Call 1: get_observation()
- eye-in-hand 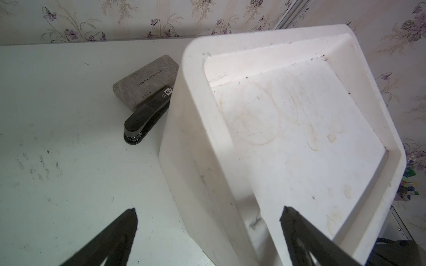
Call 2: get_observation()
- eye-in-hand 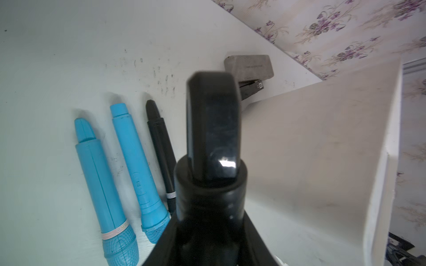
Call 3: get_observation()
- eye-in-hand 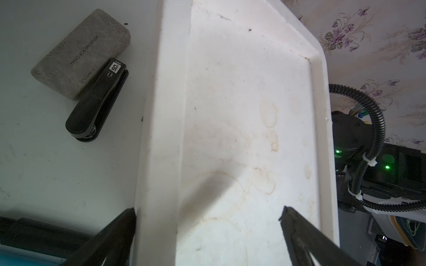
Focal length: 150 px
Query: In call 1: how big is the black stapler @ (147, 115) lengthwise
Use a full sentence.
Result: Measured end to end, the black stapler @ (147, 115) is approximately 151 mm.
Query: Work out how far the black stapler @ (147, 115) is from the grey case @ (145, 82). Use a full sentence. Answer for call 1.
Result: A string stretched from the black stapler @ (147, 115) to the grey case @ (145, 82) would measure 90 mm.
